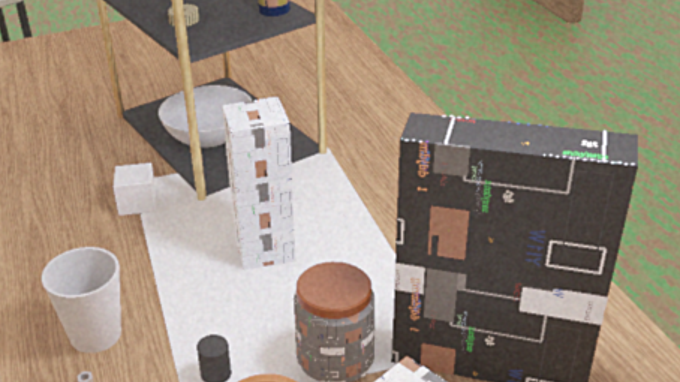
The depth of the box @ <507, 247> is 843 millimetres.
The cylinder @ <214, 360> sits 915 millimetres from the camera.
The segment joining the surface at <483, 357> and the cylinder @ <214, 360> has a length of 286 millimetres.
In camera coordinates, the surface at <403, 186> has a depth of 832 millimetres.
The photo places the surface at <507, 208> at a depth of 818 millimetres.
The depth of the surface at <498, 378> is 941 millimetres.
